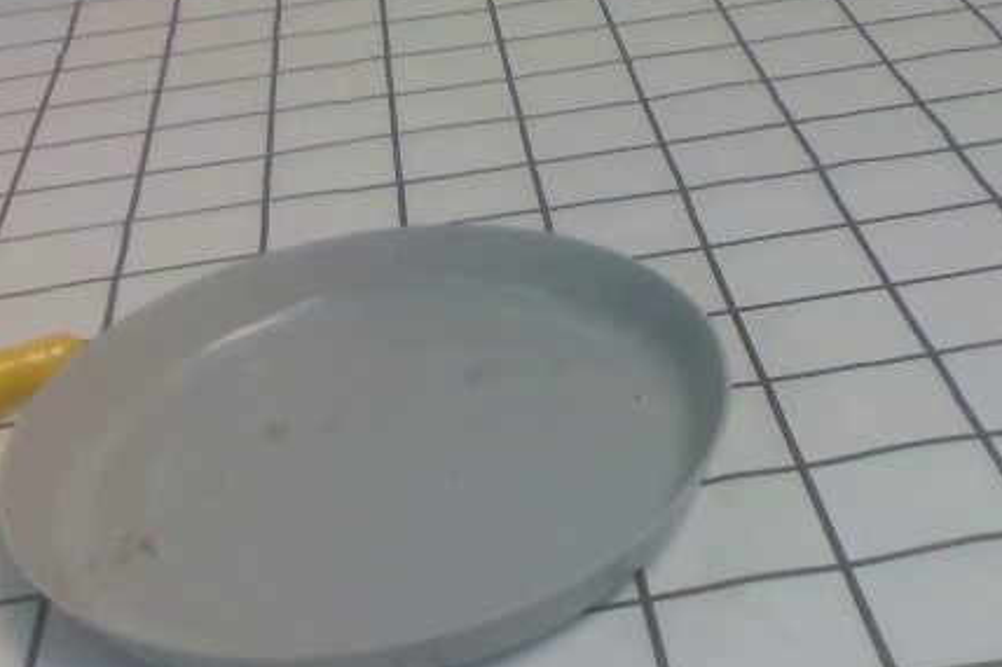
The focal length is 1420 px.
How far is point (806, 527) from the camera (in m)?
0.37
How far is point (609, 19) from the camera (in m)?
0.68
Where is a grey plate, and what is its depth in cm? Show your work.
Pixel: (354, 448)
Edges: (1, 536), (727, 383)
Size in pixels = √((727 − 1)² + (536 − 383)²) = 742 px
Real size ≈ 19.3 cm
Depth = focal length × real size ÷ size in pixels = 1420 × 19.3 ÷ 742 = 36.9 cm
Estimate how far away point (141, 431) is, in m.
0.41
